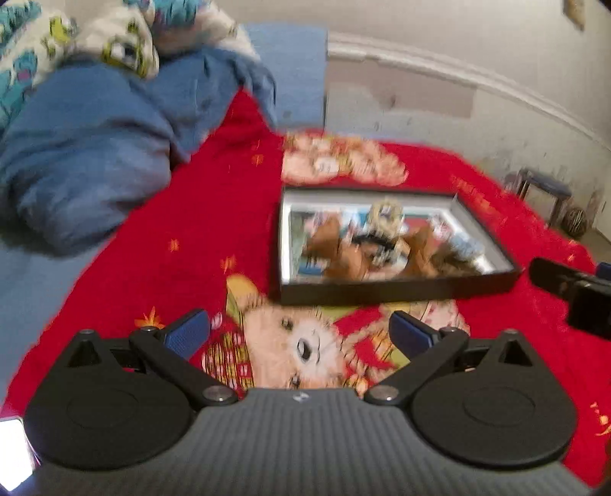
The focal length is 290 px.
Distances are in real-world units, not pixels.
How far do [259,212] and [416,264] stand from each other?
25.1 centimetres

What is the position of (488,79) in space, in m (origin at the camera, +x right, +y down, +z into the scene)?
(0.891, -0.779, 0.977)

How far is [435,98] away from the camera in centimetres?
103.2

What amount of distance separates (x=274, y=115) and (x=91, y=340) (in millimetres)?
880

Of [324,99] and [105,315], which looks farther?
[324,99]

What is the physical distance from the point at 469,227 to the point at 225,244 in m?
0.397

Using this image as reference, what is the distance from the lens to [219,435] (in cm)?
4.6

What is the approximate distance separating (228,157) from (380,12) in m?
0.872

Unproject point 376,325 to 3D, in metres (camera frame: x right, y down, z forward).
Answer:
(0.078, 0.087, 0.282)

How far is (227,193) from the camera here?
0.489m

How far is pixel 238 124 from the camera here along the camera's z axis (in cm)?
69.0

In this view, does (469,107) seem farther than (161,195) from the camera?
Yes

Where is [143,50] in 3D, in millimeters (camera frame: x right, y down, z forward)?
(-336, -406, 430)

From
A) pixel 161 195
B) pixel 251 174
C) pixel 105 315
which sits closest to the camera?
pixel 105 315

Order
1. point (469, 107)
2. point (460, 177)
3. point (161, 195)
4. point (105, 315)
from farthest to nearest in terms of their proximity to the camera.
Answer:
1. point (469, 107)
2. point (460, 177)
3. point (161, 195)
4. point (105, 315)

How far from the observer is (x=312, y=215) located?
438 mm

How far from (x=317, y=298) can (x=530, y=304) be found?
0.304 m

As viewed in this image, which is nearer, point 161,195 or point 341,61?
point 161,195

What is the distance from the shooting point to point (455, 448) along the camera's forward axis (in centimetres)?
3.8

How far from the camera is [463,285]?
0.292 metres

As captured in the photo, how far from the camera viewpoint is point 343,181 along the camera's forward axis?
22.53 inches

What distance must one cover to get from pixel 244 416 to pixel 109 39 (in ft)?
2.146

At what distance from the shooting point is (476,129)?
1.123 metres
